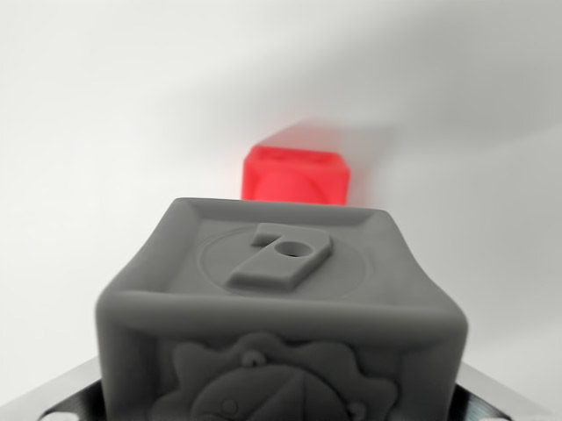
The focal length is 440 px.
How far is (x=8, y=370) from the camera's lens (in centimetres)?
31.6

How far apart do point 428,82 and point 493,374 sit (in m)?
0.207

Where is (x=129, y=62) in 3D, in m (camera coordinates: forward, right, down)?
(0.256, -0.091, -0.086)

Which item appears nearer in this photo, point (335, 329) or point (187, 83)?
point (335, 329)

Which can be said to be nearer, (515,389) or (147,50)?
(147,50)

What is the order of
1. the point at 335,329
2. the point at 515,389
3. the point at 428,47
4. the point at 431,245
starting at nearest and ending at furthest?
1. the point at 335,329
2. the point at 428,47
3. the point at 431,245
4. the point at 515,389

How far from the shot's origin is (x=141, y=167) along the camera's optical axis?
27.4 cm

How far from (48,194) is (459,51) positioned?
26.0 centimetres

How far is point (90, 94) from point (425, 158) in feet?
0.662

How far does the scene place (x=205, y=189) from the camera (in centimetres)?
27.8

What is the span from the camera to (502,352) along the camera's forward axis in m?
0.308

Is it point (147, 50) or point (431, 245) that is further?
point (431, 245)

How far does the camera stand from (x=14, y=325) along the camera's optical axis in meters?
0.306

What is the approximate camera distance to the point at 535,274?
0.291 meters

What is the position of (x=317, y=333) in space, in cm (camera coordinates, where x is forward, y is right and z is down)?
(6.9, 0.4, 1.9)

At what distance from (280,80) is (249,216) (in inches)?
6.77

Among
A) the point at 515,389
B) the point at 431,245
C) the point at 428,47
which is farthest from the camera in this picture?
the point at 515,389

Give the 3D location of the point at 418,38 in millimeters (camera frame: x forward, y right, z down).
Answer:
(251, 73, -98)

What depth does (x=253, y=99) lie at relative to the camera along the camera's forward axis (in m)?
0.261

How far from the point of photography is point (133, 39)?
253 mm

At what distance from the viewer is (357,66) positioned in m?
0.256

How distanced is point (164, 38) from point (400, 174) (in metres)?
0.159

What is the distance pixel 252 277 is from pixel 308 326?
0.58 inches
